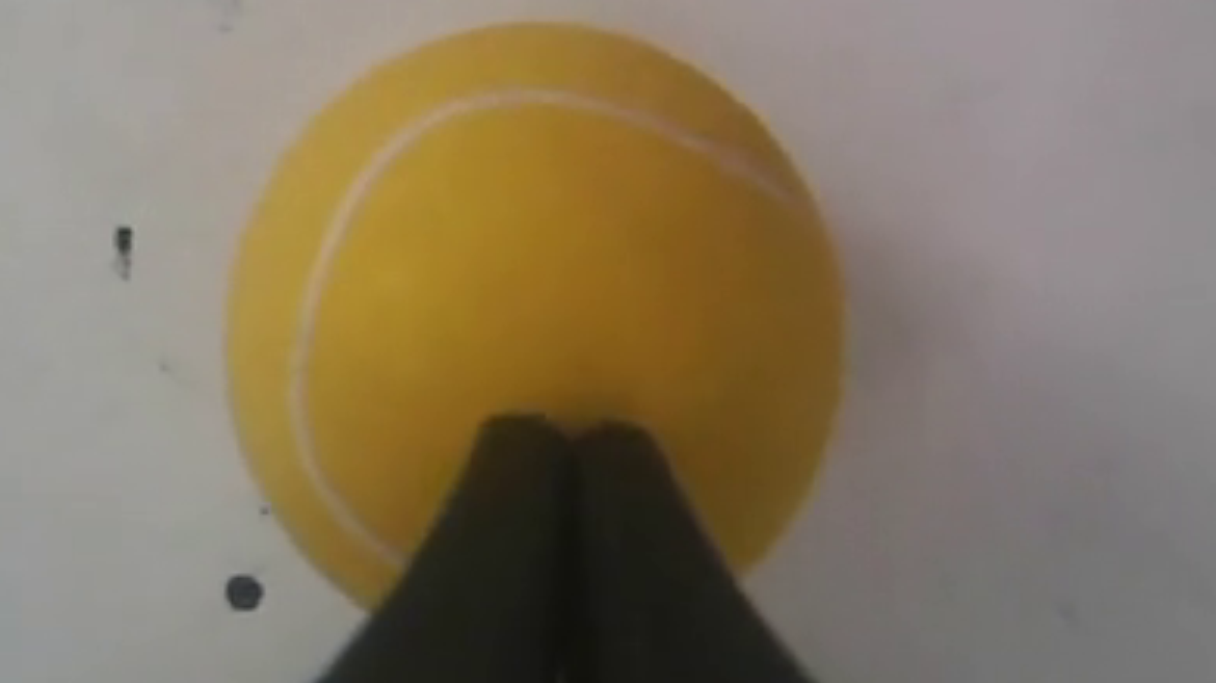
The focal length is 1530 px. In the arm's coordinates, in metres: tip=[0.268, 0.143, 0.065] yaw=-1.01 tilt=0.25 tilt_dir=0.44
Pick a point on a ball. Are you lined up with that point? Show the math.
Ball: pixel (525, 266)
Where the gripper would land: (536, 357)
Error right in the picture ≈ -0.002 m
Error up in the picture ≈ 0.020 m
Picture right, in the arm's axes = (cos(yaw), sin(yaw)) = (cos(-1.01), sin(-1.01)) = (0.532, -0.847)
Picture up, in the arm's axes = (-sin(yaw), cos(yaw)) = (0.847, 0.532)
Move = error right × picture right + error up × picture up = -0.002 × (0.532, -0.847) + 0.020 × (0.847, 0.532) = (0.016, 0.012) m
Goal = tip + move = (0.268, 0.143) + (0.016, 0.012) = (0.284, 0.155) m
Distance to move = √(0.016² + 0.012²) = 0.02000 m
Lined up (within 0.02 m)? 0.02000 ≥ 0.02, so no
